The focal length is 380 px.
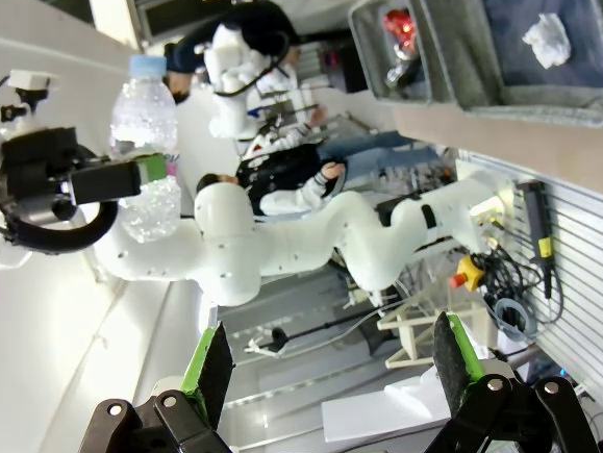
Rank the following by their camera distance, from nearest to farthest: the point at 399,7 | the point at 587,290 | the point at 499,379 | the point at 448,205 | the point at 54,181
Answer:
1. the point at 499,379
2. the point at 54,181
3. the point at 587,290
4. the point at 399,7
5. the point at 448,205

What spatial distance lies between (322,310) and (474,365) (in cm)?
450.5

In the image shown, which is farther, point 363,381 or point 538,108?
point 363,381

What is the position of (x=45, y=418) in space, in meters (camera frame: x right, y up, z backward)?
(-1.322, -0.975, -1.462)

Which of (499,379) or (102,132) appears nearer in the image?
(499,379)

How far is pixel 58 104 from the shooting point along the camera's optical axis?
2635 mm

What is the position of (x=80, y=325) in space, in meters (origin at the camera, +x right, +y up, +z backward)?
(-1.450, -0.643, -2.160)

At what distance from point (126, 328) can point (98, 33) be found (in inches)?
139.72

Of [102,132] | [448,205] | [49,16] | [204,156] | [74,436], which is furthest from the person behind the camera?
[204,156]

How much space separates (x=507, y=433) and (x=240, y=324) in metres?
4.69

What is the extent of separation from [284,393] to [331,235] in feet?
10.22

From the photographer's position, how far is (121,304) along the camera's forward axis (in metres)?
2.82

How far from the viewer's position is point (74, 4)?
171.64 inches

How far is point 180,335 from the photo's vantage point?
3.85 metres

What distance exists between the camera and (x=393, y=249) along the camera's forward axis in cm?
77.2

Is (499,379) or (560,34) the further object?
(560,34)

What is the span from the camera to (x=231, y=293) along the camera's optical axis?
0.70 meters

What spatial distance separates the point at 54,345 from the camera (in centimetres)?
180.5

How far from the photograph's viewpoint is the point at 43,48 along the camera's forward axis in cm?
239.7

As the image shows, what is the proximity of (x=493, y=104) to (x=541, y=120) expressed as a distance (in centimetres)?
15.3

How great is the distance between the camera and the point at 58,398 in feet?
5.40

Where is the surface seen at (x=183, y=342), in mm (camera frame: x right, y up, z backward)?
(-1276, -1245, -3880)

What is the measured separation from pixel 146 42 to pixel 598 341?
6.71m
